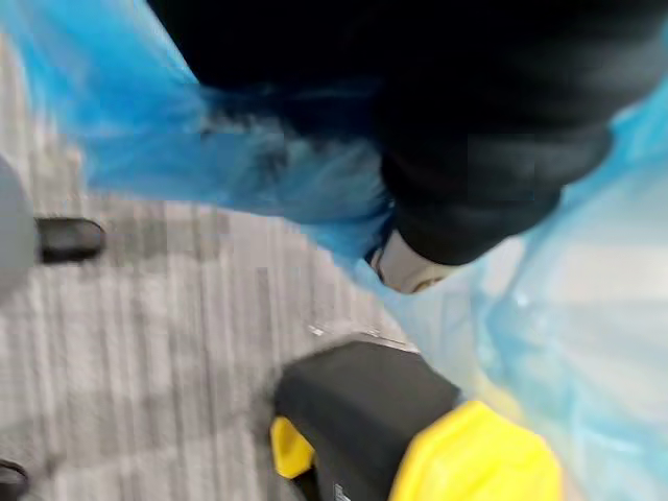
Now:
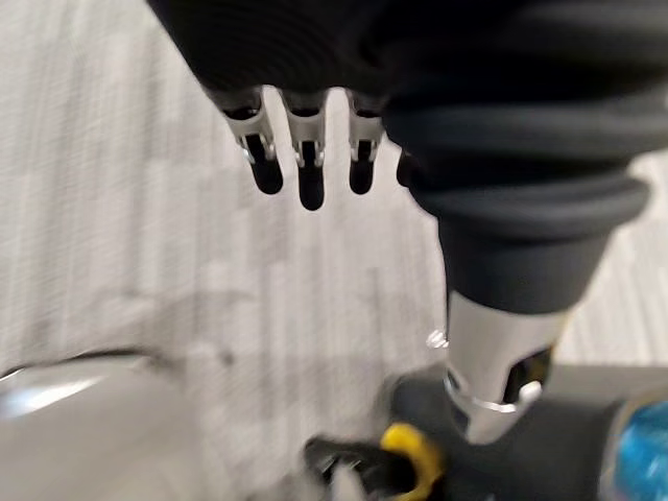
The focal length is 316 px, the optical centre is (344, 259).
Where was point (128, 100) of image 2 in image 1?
out of view
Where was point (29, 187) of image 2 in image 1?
out of view
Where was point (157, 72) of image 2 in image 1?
out of view
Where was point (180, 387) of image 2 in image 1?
[25, 408]
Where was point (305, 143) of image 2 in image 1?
moved
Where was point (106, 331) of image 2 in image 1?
out of view
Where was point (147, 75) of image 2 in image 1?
out of view
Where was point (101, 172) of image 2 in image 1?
out of view
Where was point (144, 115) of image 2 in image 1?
out of view
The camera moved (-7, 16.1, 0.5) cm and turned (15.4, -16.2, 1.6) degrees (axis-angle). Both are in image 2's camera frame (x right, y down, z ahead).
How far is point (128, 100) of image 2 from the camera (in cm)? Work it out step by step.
In image 1: out of view, so can't triangulate
Depth ≈ 55.5 cm
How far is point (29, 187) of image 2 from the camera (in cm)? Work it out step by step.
In image 1: out of view, so can't triangulate
Depth ≈ 47.0 cm
